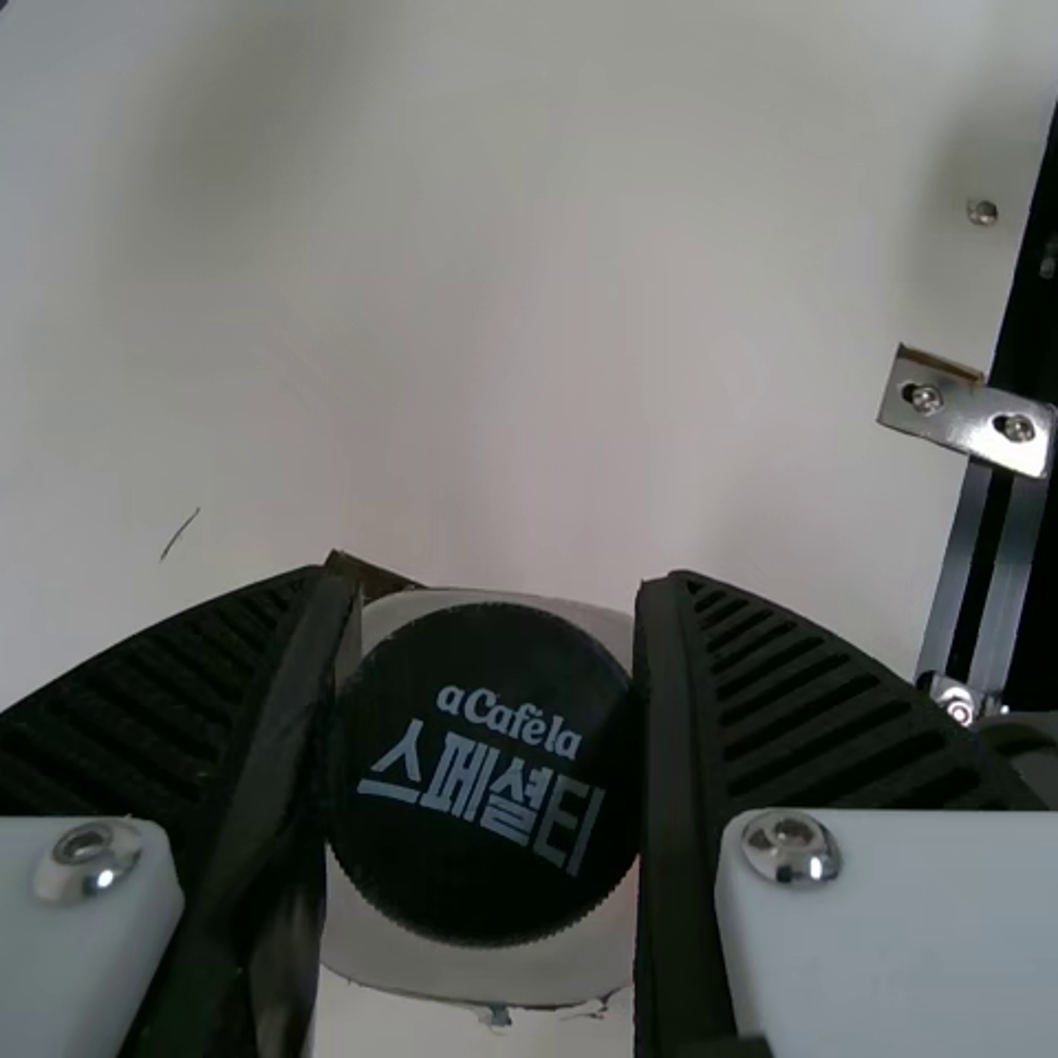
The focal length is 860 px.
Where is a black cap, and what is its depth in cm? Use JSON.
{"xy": [483, 770], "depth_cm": 9.9}
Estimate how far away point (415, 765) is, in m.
0.100
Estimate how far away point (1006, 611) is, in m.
0.333
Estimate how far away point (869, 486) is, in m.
0.341
